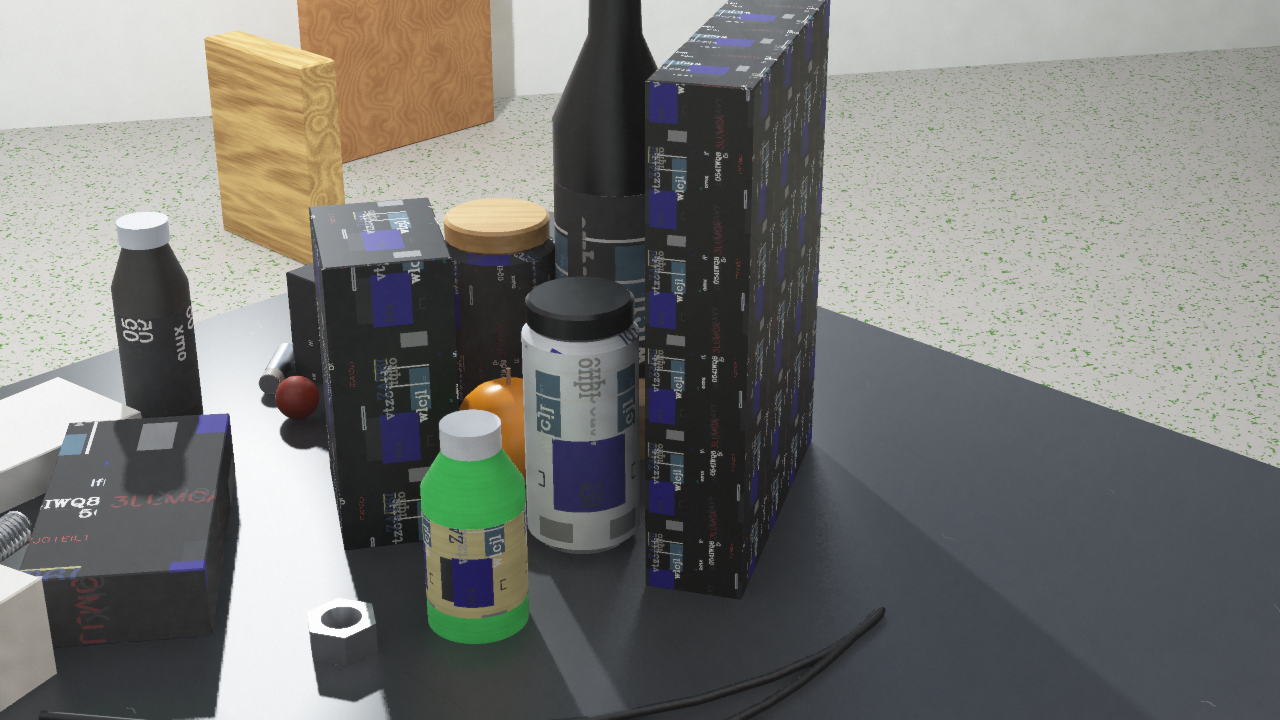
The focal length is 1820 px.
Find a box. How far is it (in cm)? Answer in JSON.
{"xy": [383, 359], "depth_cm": 94.7}
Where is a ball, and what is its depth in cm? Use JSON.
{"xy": [297, 397], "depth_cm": 111.8}
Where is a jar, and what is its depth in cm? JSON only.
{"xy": [495, 282], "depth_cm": 109.7}
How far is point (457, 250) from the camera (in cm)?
110.4
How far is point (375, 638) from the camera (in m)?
0.895
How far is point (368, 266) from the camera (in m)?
0.924
